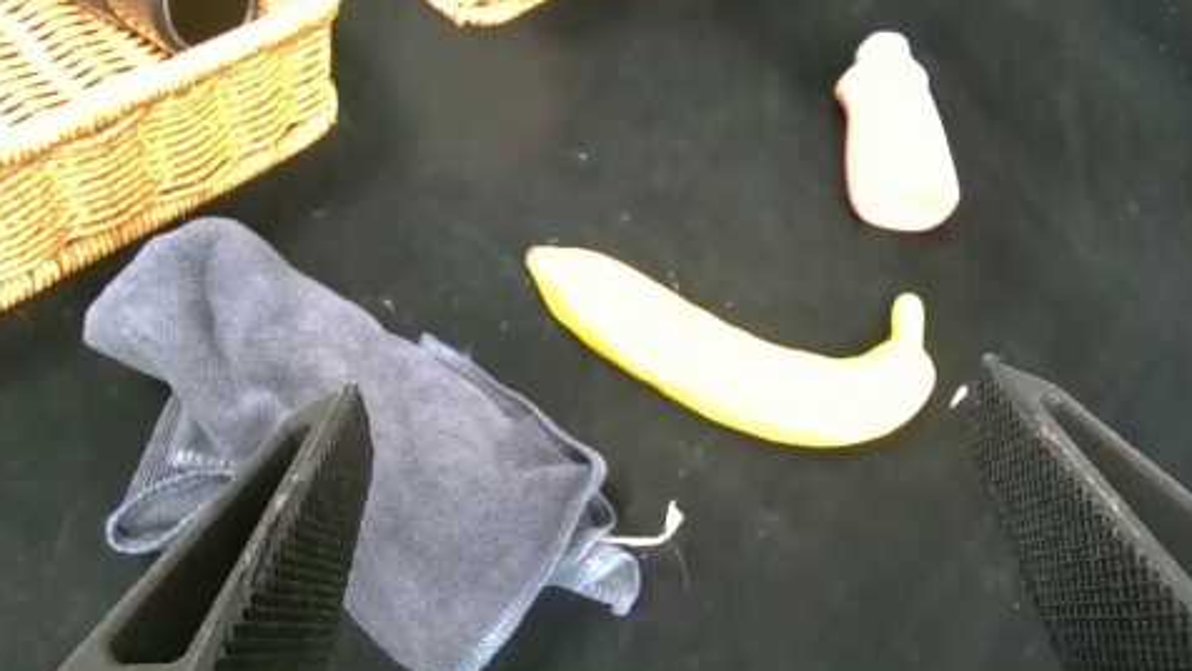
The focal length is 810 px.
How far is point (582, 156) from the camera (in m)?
0.379
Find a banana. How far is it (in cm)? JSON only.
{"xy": [795, 396], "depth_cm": 31.7}
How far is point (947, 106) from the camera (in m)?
0.462
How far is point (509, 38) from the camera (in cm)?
39.1
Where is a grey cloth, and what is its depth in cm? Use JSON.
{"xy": [487, 517], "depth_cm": 24.0}
